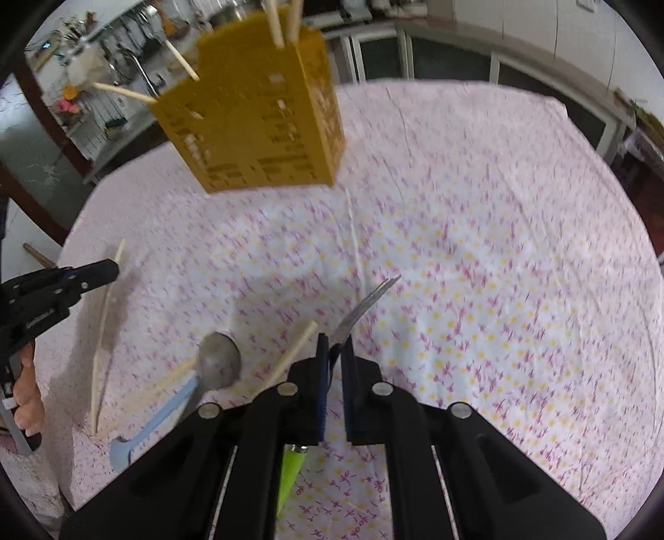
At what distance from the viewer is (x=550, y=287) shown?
0.13 m

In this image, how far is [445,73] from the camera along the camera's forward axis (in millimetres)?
824

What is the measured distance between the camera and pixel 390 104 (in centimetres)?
26.7

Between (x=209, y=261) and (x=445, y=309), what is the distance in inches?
7.38

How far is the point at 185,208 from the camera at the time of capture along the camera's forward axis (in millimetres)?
249

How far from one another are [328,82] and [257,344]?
0.22 meters

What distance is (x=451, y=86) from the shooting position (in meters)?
0.28

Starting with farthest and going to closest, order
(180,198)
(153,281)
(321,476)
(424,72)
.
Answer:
(424,72) > (180,198) > (153,281) > (321,476)

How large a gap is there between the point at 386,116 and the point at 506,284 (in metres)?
0.23

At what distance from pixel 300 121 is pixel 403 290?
0.14m

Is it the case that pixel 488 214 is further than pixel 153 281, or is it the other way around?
pixel 153 281

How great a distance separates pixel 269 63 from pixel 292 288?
157 mm

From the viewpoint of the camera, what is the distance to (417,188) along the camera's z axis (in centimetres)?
19.3

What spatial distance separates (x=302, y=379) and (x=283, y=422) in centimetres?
2.1

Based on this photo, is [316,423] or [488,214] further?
[488,214]

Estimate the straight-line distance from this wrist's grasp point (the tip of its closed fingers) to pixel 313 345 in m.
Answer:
0.03

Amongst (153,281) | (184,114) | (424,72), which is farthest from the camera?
(424,72)

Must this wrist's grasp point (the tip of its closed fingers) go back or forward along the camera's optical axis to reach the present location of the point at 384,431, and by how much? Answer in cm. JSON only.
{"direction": "back", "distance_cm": 6.6}

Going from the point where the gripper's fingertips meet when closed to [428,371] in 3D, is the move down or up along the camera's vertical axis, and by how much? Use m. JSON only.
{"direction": "down", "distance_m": 0.020}

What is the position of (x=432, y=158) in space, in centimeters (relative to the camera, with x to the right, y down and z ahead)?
(9.2, -10.6, 20.7)

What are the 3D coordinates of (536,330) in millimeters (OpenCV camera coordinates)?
(131, 37, 122)

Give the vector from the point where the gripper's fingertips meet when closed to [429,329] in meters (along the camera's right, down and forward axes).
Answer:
(0.057, -0.003, 0.013)

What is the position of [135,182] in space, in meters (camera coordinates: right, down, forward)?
(-0.356, -0.162, 0.336)

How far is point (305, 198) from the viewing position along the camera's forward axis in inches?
8.36

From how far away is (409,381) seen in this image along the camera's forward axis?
13.1cm

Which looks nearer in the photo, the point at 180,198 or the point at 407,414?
the point at 407,414

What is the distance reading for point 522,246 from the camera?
14.9 centimetres
